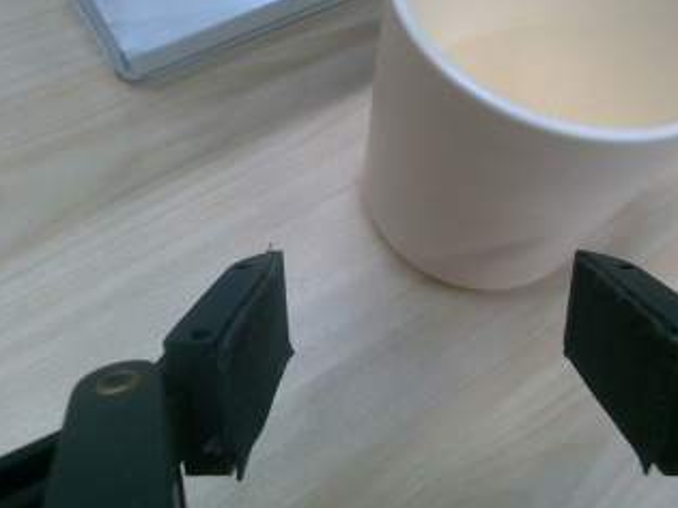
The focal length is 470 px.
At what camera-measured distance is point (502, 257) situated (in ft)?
0.444

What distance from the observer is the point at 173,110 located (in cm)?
19.4

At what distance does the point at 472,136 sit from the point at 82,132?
0.160m

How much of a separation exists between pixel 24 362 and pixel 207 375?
4.73 inches

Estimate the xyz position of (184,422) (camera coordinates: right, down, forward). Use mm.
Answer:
(-23, 25, 72)

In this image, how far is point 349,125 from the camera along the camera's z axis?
192 millimetres

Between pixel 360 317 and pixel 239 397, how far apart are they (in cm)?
9.0

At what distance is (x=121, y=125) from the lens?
191mm

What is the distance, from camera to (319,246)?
17.3cm

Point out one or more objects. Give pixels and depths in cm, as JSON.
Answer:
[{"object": "mug", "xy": [528, 136], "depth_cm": 8.6}]

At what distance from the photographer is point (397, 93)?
10.6 centimetres

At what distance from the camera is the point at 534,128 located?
8.4 cm

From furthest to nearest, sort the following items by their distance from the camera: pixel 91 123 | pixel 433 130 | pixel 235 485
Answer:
pixel 91 123 > pixel 235 485 > pixel 433 130

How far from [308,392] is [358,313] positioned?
0.103 feet

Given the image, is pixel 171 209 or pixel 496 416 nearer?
pixel 496 416

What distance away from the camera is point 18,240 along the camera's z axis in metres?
0.173

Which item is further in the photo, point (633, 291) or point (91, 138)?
point (91, 138)

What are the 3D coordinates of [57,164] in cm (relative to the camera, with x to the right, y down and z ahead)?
(-10.5, -3.4, 18.5)
